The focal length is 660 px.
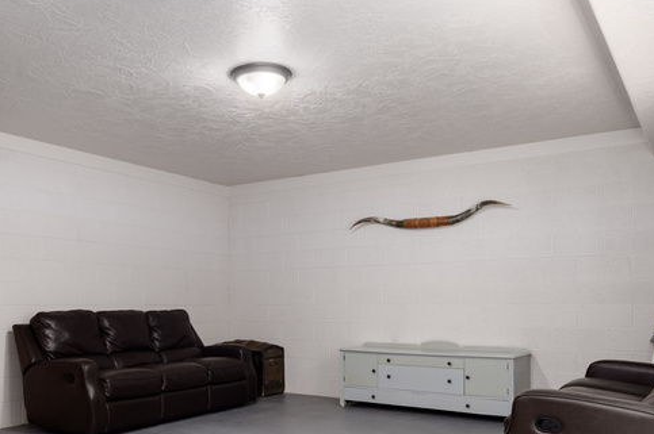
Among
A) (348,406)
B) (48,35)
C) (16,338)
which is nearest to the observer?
(48,35)

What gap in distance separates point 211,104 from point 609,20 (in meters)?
2.59

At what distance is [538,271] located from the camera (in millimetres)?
6108

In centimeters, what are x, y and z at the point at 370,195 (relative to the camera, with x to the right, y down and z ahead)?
(42, -20, 701)

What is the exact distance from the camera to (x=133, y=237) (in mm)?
6556

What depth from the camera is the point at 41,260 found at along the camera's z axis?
5.61m

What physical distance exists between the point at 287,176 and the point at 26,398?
12.0 ft

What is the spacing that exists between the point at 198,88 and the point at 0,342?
272cm

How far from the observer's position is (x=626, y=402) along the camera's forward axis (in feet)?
10.1

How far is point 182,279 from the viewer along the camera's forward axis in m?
7.10

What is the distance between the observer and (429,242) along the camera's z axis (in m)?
6.64

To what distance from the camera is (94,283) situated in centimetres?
608

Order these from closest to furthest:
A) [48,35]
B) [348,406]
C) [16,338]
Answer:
[48,35] < [16,338] < [348,406]

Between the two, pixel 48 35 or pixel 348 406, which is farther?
pixel 348 406

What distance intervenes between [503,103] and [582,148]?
4.72ft

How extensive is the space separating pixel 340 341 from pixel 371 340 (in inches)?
13.8

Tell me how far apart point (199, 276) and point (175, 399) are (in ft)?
7.30

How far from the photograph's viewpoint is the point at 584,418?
2.99m

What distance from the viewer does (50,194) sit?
576cm

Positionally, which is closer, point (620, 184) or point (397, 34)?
point (397, 34)

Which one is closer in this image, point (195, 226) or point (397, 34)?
point (397, 34)

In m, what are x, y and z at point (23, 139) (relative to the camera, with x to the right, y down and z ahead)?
(-2.59, -0.65, 5.53)

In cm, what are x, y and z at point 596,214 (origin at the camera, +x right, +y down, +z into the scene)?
(224, 1, 590)
